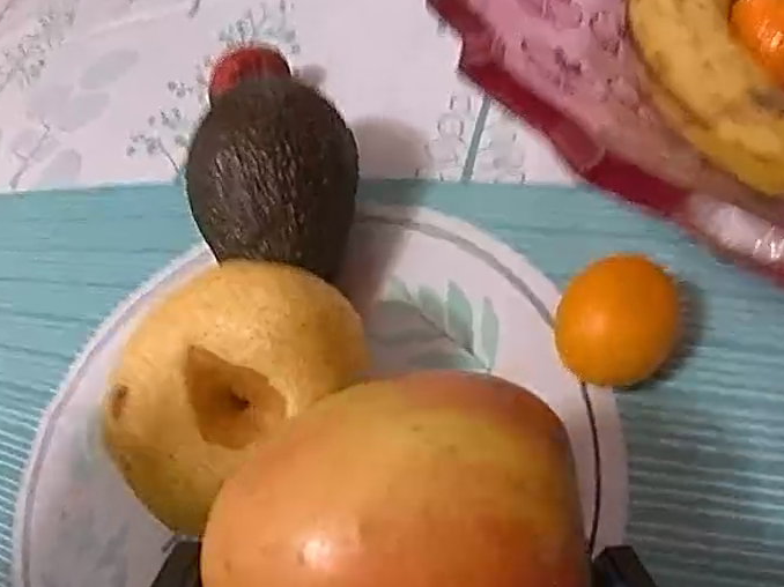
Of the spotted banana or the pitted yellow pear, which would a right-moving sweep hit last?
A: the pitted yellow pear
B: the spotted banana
B
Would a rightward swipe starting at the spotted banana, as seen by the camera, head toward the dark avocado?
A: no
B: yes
A
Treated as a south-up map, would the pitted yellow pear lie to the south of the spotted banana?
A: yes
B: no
B
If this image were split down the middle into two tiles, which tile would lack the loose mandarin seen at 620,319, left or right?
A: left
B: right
A
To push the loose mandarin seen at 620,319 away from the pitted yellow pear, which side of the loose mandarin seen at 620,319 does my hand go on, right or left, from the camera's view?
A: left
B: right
A
